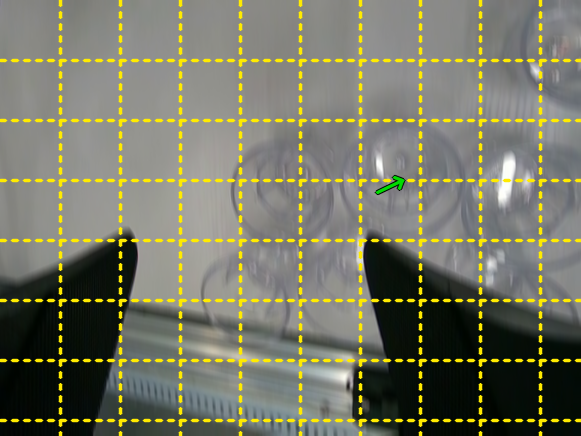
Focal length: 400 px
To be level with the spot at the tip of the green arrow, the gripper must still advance 0.158 m.
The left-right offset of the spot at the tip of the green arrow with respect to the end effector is 0.136 m right.
